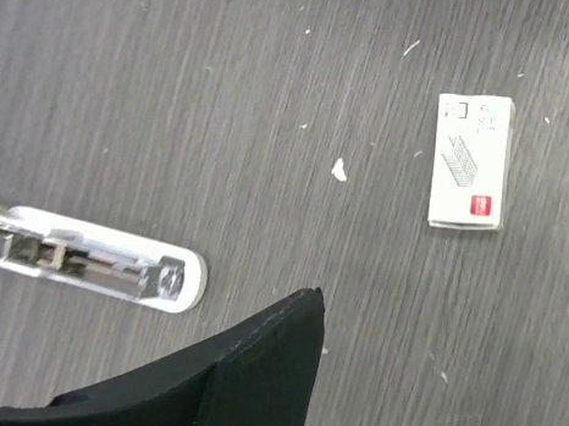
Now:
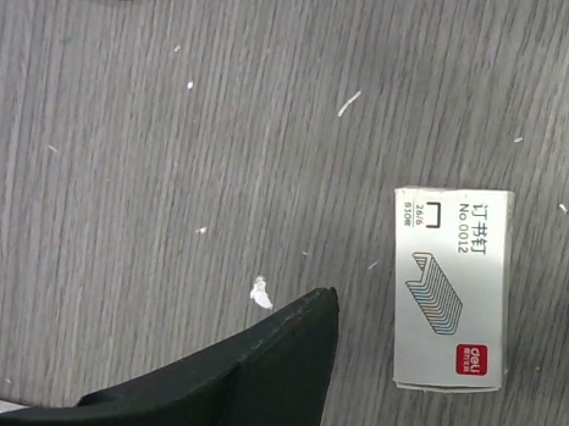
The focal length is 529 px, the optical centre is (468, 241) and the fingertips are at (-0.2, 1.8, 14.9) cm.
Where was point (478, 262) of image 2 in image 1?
[489, 141]
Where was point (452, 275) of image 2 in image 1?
[472, 149]
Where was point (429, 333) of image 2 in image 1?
[454, 186]
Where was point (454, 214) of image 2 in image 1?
[476, 110]
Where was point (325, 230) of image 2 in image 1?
[388, 128]
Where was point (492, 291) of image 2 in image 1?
[498, 159]
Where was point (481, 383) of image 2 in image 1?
[486, 221]
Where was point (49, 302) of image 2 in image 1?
[191, 171]
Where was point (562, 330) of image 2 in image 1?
[542, 201]
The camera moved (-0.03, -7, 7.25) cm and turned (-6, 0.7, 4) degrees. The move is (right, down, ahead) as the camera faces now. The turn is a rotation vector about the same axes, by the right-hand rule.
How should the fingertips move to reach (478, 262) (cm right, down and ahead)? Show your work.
Match in image 1: (489, 141)
Lens distortion: small
Corrected for the turn = (489, 141) rotated by (6, -0.7, -4) degrees = (474, 81)
Parallax in y = 81 - 262 = -181 px
Pixels from centre = 81 - 241 = -160 px
Depth = (focal length × move down - pixels from centre × move ahead) / parallax = (529 × (-7) - (-160) × 7.25) / (-181) = (-3703 - (-1160)) / (-181) = -2543 / (-181) = 14.0 cm
Right of the camera = (x - centre x) × depth / focal length = (478 - 468) × 14.0 / 529 = 0.3 cm
Down from the camera = (y - centre y) × depth / focal length = (262 - 241) × 14.0 / 529 = 0.6 cm
From the fingertips = (right, down, depth) - fingertips = (0.3, 0.6, 14.0) - (-0.2, 1.8, 14.9) = (0.5, -1.2, -0.9) cm
Would the fingertips close on that exact spot? maybe
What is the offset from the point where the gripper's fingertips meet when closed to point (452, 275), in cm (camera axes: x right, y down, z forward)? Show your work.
Match in image 1: (472, 149)
Lens distortion: small
Corrected for the turn = (472, 149) rotated by (6, -0.7, -4) degrees = (457, 91)
Parallax in y = 91 - 275 = -184 px
Pixels from centre = 91 - 241 = -150 px
Depth = (focal length × move down - pixels from centre × move ahead) / parallax = (529 × (-7) - (-150) × 7.25) / (-184) = (-3703 - (-1087.5)) / (-184) = -2615.5 / (-184) = 14.2 cm
Right of the camera = (x - centre x) × depth / focal length = (452 - 468) × 14.2 / 529 = -0.4 cm
Down from the camera = (y - centre y) × depth / focal length = (275 - 241) × 14.2 / 529 = 0.9 cm
From the fingertips = (right, down, depth) - fingertips = (-0.4, 0.9, 14.2) - (-0.2, 1.8, 14.9) = (-0.2, -0.9, -0.7) cm
Would the fingertips close on that exact spot? maybe
